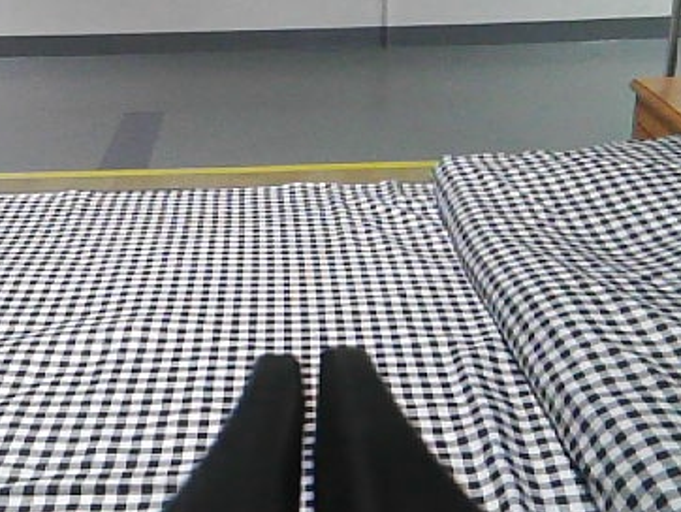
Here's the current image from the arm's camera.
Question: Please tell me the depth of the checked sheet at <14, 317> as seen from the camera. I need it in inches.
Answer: 44.7 inches

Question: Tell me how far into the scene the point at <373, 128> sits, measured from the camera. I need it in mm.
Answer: 3479 millimetres

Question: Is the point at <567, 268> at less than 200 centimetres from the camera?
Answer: yes

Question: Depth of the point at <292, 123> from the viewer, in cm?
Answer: 356.3 centimetres

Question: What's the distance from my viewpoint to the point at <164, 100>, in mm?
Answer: 3866 millimetres

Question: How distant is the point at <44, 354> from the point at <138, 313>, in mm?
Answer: 130 millimetres

